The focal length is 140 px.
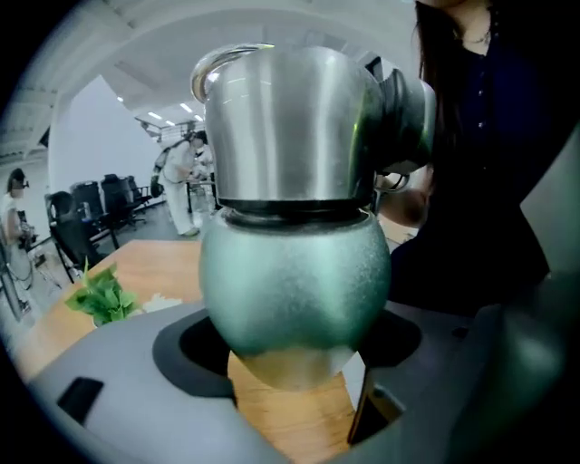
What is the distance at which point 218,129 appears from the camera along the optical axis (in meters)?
0.039

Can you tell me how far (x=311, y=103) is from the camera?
32 mm

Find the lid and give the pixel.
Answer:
(291, 126)
